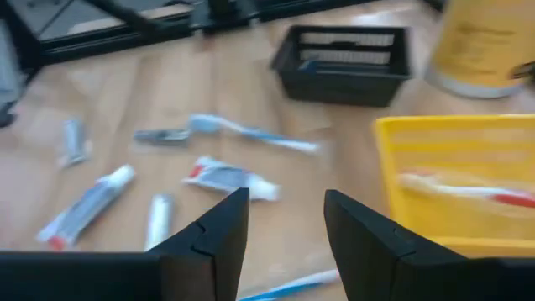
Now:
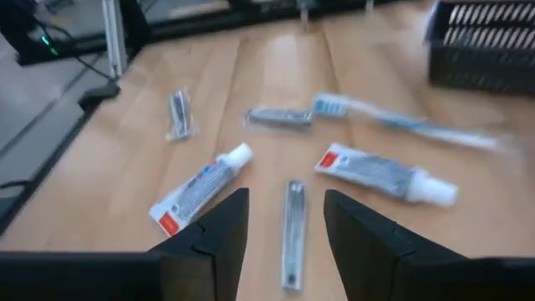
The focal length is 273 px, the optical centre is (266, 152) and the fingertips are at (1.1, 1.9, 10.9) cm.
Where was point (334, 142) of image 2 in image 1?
[204, 156]
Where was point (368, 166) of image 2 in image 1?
[222, 174]
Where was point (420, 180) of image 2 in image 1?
[251, 183]
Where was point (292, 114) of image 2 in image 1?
[172, 133]
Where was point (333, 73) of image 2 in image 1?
[214, 91]
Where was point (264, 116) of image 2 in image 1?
[147, 137]
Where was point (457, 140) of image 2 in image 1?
[292, 148]
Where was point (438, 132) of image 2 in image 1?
[280, 142]
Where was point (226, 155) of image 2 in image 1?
[107, 177]
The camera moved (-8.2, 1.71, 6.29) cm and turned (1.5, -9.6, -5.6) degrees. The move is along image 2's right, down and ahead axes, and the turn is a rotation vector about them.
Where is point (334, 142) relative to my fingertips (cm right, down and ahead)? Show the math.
Match in image 1: (204, 156)
Lens distortion: small
With the camera's turn undone = (204, 156) rotated by (-1.5, 9.6, 5.6) degrees = (250, 159)
Parallax in x = 250 - 334 = -84 px
Pixels from centre = 250 - 266 = -16 px
Depth = (focal length × move right - pixels from centre × move ahead) / parallax = (273 × (-8.2) - (-16) × 6.29) / (-84) = (-2238.6 - (-100.64)) / (-84) = -2137.96 / (-84) = 25.5 cm
Right of the camera = (x - centre x) × depth / focal length = (334 - 266) × 25.5 / 273 = 6.4 cm
Down from the camera = (y - centre y) × depth / focal length = (142 - 152) × 25.5 / 273 = -0.9 cm
Offset = (right, down, depth) - fingertips = (6.4, -0.9, 25.5) - (1.1, 1.9, 10.9) = (5.3, -2.8, 14.6) cm
Between the fingers? no
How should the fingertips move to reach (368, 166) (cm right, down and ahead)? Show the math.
Match in image 1: (222, 174)
Lens distortion: small
With the camera's turn undone = (222, 174) rotated by (-1.5, 9.6, 5.6) degrees = (266, 179)
Parallax in x = 266 - 368 = -102 px
Pixels from centre = 266 - 266 = 0 px
Depth = (focal length × move right - pixels from centre × move ahead) / parallax = (273 × (-8.2) - 0 × 6.29) / (-102) = (-2238.6 - 0) / (-102) = -2238.6 / (-102) = 21.9 cm
Right of the camera = (x - centre x) × depth / focal length = (368 - 266) × 21.9 / 273 = 8.2 cm
Down from the camera = (y - centre y) × depth / focal length = (166 - 152) × 21.9 / 273 = 1.1 cm
Offset = (right, down, depth) - fingertips = (8.2, 1.1, 21.9) - (1.1, 1.9, 10.9) = (7.1, -0.8, 11.0) cm
Between the fingers? no
